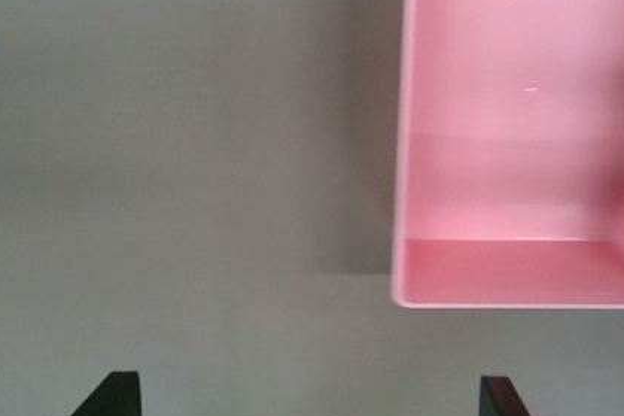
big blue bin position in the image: no big blue bin in view
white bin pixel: not in view
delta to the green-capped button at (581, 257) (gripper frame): green-capped button not found
